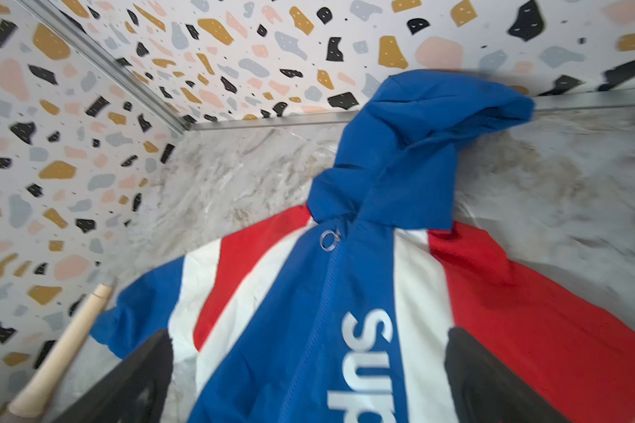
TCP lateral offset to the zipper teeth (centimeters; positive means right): 1.3
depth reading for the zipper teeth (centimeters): 29.3
